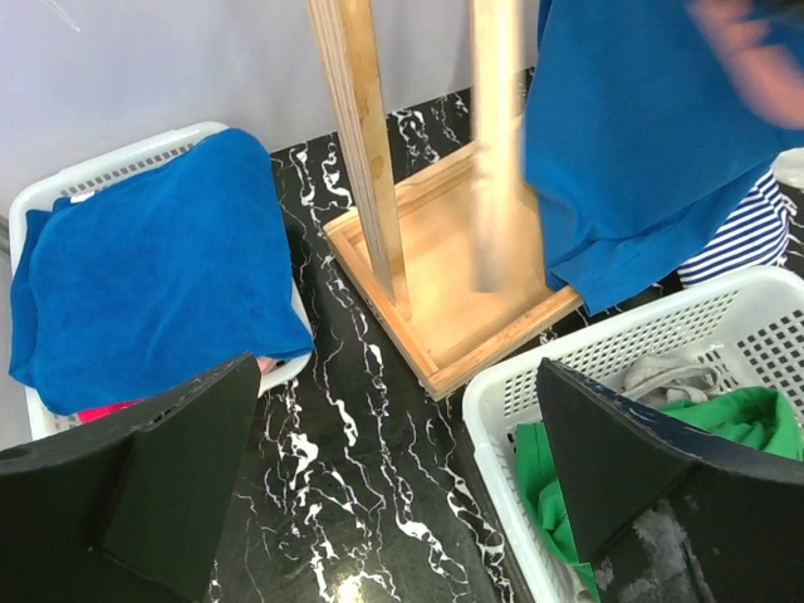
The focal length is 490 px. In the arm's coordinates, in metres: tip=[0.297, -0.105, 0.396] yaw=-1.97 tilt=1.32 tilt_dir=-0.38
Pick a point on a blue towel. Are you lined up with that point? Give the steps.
Blue towel: at (148, 282)
Spot straight below the gripper: (421, 492)
Offset right in the picture ≈ -0.267 m
Offset up in the picture ≈ 0.182 m
Picture right, in the arm's axes = (cos(yaw), sin(yaw)) = (cos(-1.97), sin(-1.97)) = (-0.389, -0.921)
Picture up, in the arm's axes = (-sin(yaw), cos(yaw)) = (0.921, -0.389)
Move = offset right × picture right + offset up × picture up = -0.267 × (-0.389, -0.921) + 0.182 × (0.921, -0.389) = (0.271, 0.175) m
Goal = tip + move = (0.297, -0.105) + (0.271, 0.175) = (0.568, 0.070) m
Length of the move = √(0.271² + 0.175²) = 0.323 m
Lined up (within 0.02 m)? 0.323 ≥ 0.02, so no
